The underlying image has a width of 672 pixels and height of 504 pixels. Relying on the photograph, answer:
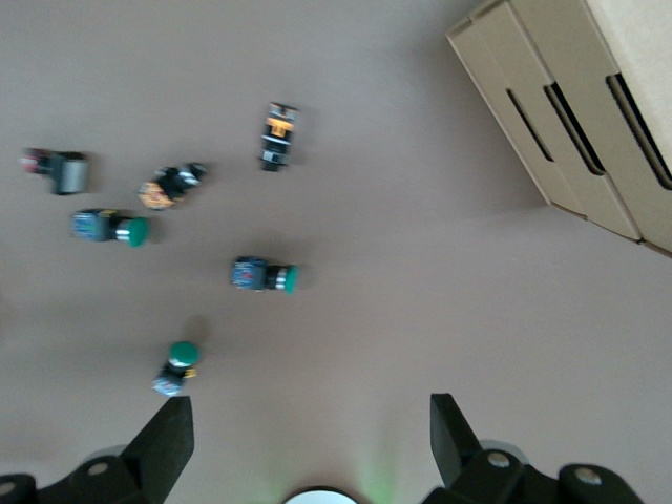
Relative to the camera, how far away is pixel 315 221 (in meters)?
0.517

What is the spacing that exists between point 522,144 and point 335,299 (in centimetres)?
29.8

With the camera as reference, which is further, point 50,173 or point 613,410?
point 613,410

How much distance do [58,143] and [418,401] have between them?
1.942 feet

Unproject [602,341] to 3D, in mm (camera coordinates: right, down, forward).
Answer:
(376, 126, 574)

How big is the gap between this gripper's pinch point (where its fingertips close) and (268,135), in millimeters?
350

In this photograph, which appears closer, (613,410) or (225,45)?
(225,45)

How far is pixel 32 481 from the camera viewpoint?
101mm

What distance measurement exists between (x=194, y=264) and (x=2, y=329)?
300 millimetres

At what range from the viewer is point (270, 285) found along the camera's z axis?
1.708 ft

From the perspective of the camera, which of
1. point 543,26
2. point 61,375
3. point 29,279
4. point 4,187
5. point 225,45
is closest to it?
point 543,26

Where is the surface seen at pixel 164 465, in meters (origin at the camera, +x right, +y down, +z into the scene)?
(-0.054, 0.066, 0.125)

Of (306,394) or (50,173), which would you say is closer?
(50,173)

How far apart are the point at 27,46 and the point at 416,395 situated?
0.659 m

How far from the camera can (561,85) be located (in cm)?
29.8

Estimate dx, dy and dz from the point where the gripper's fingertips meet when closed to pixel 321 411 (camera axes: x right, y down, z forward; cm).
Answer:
(-1.5, 17.9, 45.0)

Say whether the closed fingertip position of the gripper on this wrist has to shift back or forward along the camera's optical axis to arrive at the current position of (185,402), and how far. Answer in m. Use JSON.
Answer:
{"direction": "back", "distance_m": 0.020}

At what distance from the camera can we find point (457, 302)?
21.83 inches

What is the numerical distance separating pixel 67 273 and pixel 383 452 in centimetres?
53.1

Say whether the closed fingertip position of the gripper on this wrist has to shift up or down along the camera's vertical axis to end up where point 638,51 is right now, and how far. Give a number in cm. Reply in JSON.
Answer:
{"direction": "up", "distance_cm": 17.3}

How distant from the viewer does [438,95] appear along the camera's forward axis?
0.467m

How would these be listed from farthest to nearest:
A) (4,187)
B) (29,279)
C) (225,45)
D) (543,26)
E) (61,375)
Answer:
(61,375), (29,279), (4,187), (225,45), (543,26)

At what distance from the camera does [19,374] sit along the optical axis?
0.592 m

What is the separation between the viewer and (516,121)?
42.8 centimetres

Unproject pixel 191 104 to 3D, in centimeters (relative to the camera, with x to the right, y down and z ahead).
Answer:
(-17.1, -17.4, 47.0)

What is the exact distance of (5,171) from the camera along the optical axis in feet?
1.625

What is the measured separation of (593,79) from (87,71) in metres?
0.502
